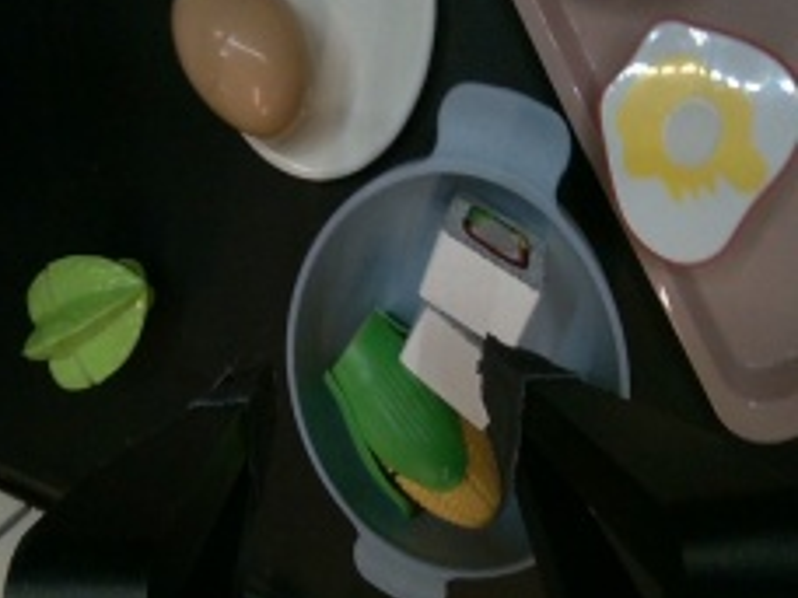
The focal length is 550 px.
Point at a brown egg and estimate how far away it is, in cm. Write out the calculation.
Location: (239, 47)
Endpoints: (187, 76), (294, 23)
Apparent size = sqrt((294 - 187)^2 + (76 - 23)^2) = 119 px
True size: about 4.7 cm
Distance from the camera = focal length * true size / apparent size = 550 * 4.7 / 119 = 21.7 cm
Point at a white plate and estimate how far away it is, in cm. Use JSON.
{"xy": [369, 5], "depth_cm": 22.7}
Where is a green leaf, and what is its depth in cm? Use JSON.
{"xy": [78, 312], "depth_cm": 29.5}
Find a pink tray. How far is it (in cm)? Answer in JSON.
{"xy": [726, 302], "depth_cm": 21.1}
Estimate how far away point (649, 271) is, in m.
0.21
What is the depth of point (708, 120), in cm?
17.8
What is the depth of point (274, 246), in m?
0.28
